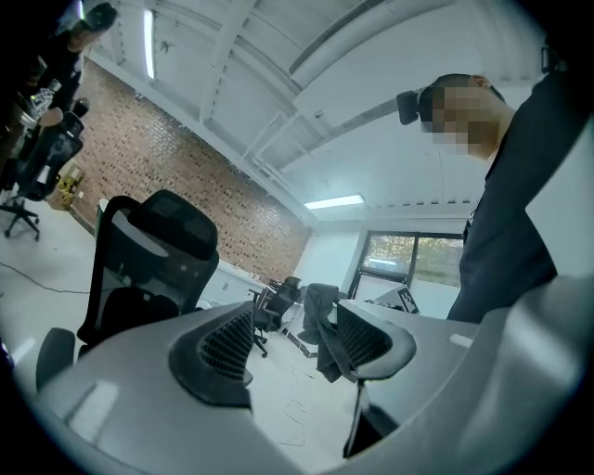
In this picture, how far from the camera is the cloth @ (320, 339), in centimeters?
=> 15.1cm
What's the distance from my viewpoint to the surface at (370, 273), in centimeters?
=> 249.9cm
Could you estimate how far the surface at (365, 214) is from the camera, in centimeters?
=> 281.4cm
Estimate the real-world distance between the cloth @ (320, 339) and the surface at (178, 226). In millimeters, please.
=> 598mm
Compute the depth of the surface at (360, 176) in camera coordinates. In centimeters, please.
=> 208.1cm
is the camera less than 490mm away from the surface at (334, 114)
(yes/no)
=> no
